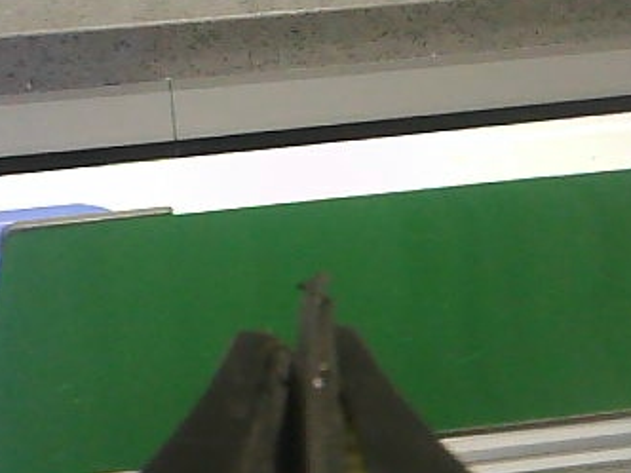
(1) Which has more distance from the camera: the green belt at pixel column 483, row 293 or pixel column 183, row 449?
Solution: The green belt at pixel column 483, row 293
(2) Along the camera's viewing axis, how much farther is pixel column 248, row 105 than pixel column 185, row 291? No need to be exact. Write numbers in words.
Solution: Twenty-two centimetres
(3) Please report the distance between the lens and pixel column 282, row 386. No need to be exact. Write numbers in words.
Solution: Eleven centimetres
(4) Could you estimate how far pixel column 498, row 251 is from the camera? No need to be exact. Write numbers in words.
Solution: Forty centimetres
